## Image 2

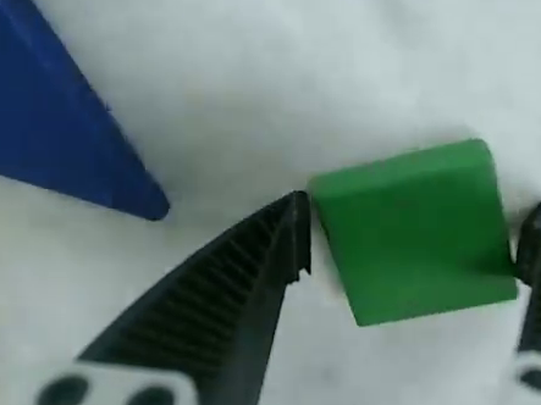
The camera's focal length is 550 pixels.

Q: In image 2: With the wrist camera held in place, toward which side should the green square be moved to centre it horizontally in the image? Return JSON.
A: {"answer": "left"}
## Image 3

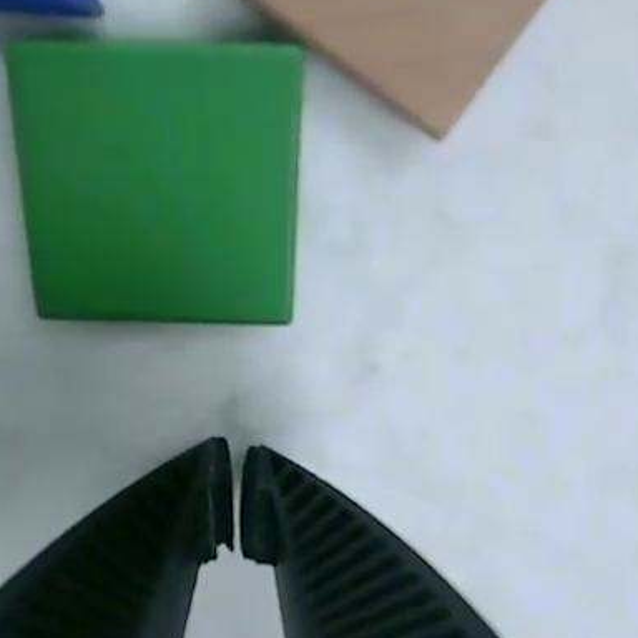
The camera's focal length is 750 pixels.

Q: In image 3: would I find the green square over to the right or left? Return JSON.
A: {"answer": "left"}
